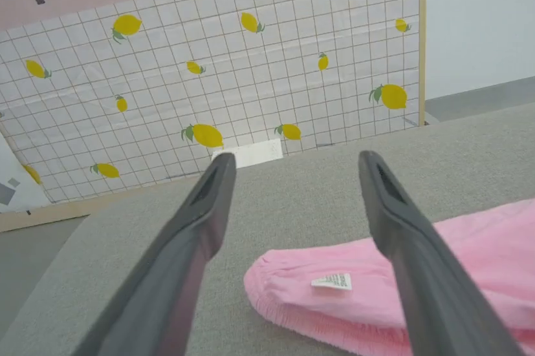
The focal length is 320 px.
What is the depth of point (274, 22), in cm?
85.3
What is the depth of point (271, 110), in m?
0.968
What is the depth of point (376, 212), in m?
0.088
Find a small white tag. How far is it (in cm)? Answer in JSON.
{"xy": [338, 280], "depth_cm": 21.2}
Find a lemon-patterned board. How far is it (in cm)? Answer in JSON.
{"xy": [389, 93], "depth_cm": 98.1}
